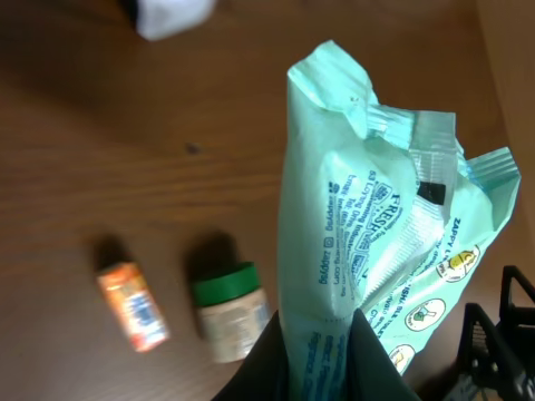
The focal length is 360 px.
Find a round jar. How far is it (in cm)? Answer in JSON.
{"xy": [230, 295], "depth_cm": 34.4}
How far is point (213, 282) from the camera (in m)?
0.34
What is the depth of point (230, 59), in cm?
44.3
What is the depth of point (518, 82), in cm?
83.9
